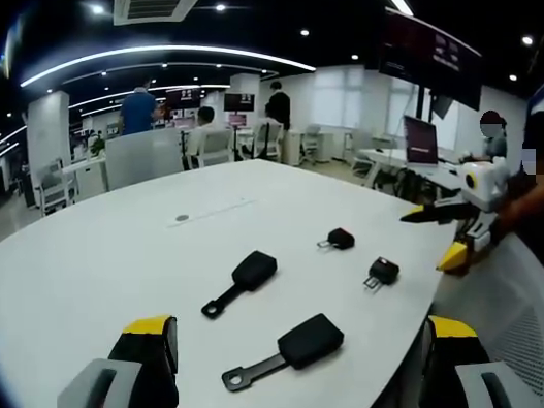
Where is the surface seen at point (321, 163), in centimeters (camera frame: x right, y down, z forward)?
(104.4, -86.5, 451.6)

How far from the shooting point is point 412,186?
36.58 inches

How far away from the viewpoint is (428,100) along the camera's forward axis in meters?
2.98

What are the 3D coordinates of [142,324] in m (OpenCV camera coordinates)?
(-0.060, 0.052, 0.074)

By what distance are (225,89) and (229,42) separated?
7.158ft

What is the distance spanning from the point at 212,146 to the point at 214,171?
1.63 metres

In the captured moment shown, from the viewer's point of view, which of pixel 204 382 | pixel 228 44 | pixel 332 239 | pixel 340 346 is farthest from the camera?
pixel 228 44

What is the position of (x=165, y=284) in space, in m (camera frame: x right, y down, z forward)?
(-0.195, 0.140, 0.341)

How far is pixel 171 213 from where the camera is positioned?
62.4 centimetres

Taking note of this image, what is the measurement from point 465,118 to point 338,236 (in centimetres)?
399.7

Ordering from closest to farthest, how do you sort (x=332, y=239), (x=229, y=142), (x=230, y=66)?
1. (x=332, y=239)
2. (x=229, y=142)
3. (x=230, y=66)

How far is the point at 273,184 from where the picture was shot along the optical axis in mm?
876

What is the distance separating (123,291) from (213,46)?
4847 mm

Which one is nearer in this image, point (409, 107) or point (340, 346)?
point (340, 346)

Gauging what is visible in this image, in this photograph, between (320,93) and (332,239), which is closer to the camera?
(332,239)

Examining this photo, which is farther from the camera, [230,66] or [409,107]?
[230,66]

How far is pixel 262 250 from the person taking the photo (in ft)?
1.47

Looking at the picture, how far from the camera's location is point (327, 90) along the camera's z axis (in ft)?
15.32

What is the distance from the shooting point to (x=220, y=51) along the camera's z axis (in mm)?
3824

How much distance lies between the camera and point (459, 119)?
8.204 feet

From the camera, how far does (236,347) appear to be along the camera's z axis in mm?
236

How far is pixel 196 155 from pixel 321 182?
2.03 metres

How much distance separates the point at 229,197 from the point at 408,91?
4.38m
